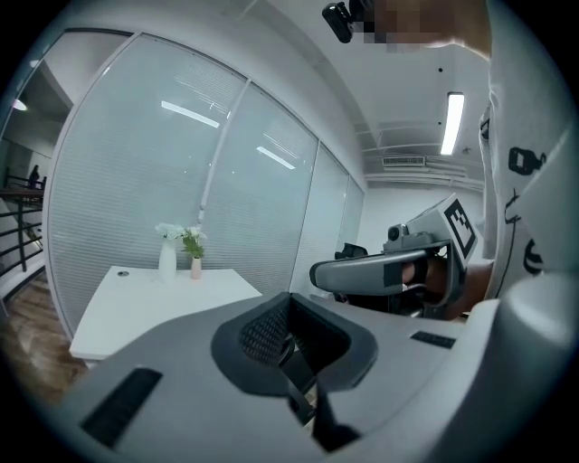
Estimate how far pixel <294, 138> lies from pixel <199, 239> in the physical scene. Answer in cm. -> Approximately 129 centimeters
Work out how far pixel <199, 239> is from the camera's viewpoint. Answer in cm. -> Approximately 70 centimeters
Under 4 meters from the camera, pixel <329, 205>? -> Yes
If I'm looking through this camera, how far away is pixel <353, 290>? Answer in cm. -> Approximately 10 centimeters
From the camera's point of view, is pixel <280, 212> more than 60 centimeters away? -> Yes
